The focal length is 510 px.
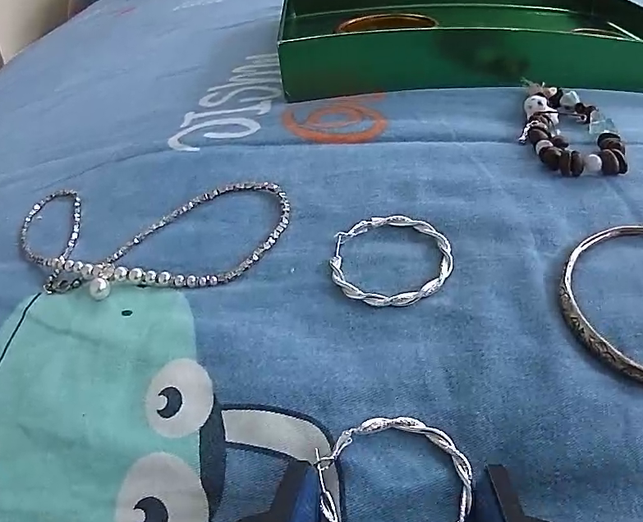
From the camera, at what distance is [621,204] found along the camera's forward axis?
0.170 m

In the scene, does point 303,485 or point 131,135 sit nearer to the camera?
point 303,485

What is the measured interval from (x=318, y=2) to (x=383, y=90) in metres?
0.217

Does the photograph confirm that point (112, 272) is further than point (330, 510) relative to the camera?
Yes

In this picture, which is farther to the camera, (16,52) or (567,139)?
(16,52)

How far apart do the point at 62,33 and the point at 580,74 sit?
0.850 metres

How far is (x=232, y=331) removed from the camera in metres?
0.154

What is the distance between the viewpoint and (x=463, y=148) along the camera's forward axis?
0.209 meters

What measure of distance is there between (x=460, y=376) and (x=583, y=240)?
7.2 cm

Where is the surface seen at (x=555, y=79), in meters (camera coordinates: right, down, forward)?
(0.128, -0.110, 0.256)

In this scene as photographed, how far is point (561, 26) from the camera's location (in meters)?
0.378

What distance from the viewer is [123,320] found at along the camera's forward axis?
0.164 metres

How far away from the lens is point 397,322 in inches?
5.79

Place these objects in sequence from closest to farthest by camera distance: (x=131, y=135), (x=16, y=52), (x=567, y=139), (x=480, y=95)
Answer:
(x=567, y=139) → (x=480, y=95) → (x=131, y=135) → (x=16, y=52)

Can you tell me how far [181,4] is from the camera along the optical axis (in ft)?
2.079

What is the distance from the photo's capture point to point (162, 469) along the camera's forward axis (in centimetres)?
12.3

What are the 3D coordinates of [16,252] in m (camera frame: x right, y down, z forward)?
(-0.146, -0.010, 0.210)

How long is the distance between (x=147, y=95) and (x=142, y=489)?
27.9 centimetres

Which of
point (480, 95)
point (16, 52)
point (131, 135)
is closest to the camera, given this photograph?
point (480, 95)

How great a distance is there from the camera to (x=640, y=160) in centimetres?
19.1

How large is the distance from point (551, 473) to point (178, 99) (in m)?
0.290

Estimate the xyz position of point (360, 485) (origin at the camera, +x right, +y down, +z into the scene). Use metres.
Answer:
(0.009, 0.054, 0.113)

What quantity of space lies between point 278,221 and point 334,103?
9.6 centimetres
